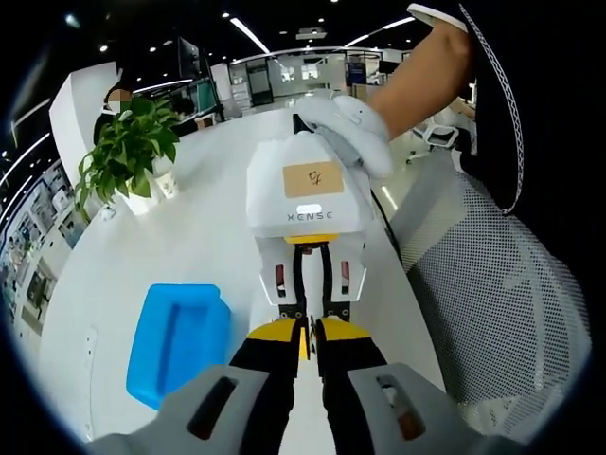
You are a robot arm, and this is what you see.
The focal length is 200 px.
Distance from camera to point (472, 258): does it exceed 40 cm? no
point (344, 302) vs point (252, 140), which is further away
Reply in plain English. point (252, 140)
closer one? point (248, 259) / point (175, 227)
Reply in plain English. I'd say point (248, 259).
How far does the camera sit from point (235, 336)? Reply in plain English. Close to 21.0 cm.
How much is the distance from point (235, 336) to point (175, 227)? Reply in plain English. roughly 31.1 cm
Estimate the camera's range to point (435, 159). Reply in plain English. 21.9 cm from the camera.
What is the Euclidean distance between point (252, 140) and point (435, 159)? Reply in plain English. Roughly 74.4 cm.
